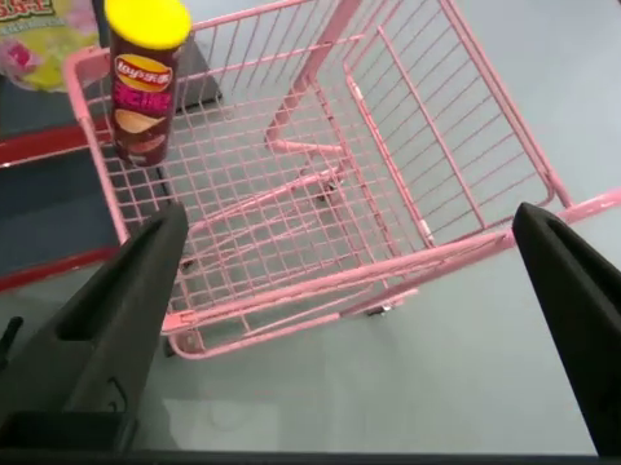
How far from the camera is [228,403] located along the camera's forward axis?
1008mm

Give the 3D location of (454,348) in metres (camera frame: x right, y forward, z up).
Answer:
(0.400, 1.171, -0.323)

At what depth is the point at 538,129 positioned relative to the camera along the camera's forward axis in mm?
1704

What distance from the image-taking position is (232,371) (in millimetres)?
1028

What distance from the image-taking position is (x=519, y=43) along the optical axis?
1818mm

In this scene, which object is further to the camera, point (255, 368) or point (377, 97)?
point (377, 97)

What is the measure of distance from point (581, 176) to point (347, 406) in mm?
1361

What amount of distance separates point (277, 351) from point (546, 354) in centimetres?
79.5

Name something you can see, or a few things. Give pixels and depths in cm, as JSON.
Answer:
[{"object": "red can", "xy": [142, 84], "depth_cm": 40.2}]

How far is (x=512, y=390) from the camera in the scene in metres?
1.181

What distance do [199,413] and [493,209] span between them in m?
1.152

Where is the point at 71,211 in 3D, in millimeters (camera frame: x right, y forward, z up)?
(-547, 974, 49)

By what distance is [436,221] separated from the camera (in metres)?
1.354

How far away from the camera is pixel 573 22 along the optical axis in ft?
6.397

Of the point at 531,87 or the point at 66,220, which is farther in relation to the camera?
the point at 531,87

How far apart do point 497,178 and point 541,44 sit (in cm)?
79.4

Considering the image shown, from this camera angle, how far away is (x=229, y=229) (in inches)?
41.69
